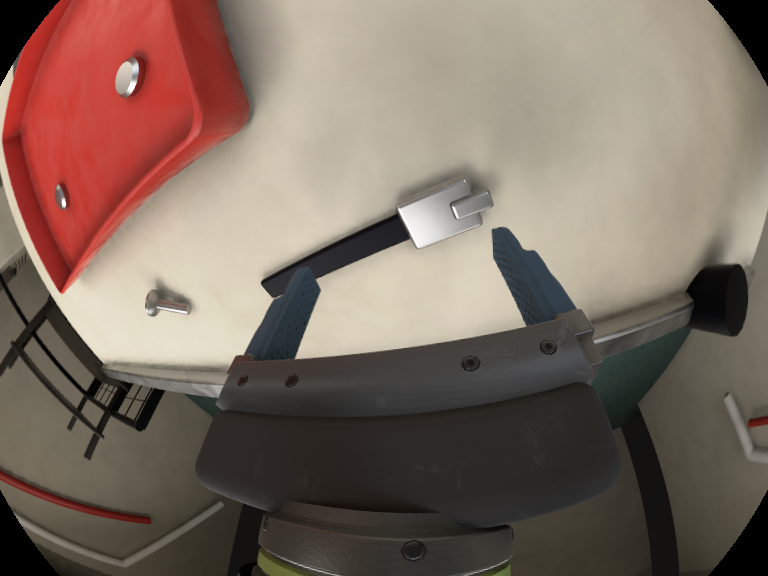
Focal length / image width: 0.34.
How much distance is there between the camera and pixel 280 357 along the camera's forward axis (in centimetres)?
11.3

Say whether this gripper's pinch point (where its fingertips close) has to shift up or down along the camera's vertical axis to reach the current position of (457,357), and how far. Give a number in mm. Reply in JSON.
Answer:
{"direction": "down", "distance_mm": 34}

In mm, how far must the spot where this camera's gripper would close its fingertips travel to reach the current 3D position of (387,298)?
87

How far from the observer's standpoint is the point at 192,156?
135 mm

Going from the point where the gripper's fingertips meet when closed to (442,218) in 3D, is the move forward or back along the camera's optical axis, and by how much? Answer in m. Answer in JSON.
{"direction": "forward", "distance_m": 0.020}

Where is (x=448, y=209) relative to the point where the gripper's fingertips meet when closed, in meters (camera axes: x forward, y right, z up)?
(0.016, 0.035, 0.037)

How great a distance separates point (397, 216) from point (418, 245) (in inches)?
1.03

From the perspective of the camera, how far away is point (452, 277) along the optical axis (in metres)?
0.218

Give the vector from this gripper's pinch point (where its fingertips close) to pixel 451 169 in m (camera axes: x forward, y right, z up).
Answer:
(0.010, 0.037, 0.066)

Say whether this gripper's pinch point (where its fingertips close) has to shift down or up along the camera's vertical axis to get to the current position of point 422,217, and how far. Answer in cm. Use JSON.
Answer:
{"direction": "up", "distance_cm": 3.3}

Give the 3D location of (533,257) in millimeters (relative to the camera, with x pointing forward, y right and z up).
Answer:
(104, 67, 14)

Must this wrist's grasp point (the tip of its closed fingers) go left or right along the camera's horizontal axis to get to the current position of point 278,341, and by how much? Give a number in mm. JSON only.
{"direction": "left", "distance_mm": 59}

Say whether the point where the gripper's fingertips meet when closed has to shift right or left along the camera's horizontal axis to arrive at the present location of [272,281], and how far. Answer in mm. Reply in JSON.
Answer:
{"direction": "left", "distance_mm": 111}

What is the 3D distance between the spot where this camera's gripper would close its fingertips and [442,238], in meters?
0.049

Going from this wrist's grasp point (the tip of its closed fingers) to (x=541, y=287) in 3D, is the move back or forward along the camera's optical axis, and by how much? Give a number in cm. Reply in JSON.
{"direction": "back", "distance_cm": 6.5}

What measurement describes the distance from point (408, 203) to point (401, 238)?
3.0 centimetres

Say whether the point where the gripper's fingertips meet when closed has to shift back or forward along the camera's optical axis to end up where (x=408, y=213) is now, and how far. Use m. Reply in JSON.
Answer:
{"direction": "forward", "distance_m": 0.020}

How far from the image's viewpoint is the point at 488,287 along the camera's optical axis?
8.74 inches

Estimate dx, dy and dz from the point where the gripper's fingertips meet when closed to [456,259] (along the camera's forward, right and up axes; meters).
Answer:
(0.054, 0.050, 0.007)

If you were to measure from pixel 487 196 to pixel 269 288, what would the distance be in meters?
0.200
